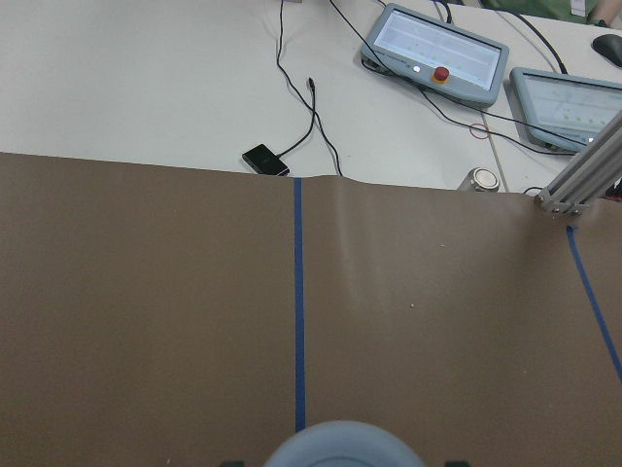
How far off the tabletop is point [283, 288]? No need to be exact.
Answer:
0 cm
